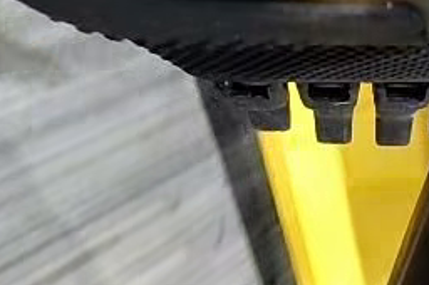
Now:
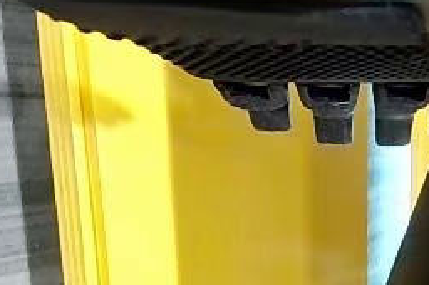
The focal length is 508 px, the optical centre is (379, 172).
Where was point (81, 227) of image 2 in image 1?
out of view
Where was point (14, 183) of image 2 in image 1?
out of view
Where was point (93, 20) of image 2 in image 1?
on the gripper
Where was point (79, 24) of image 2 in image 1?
on the gripper
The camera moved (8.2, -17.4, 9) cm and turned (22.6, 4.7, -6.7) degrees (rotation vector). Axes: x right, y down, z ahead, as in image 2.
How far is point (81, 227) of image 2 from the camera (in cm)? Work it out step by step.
Same point in image 1: out of view, so can't triangulate
Depth ≈ 45.5 cm
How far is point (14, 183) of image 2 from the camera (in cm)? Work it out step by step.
Same point in image 1: out of view, so can't triangulate
Depth ≈ 57.5 cm
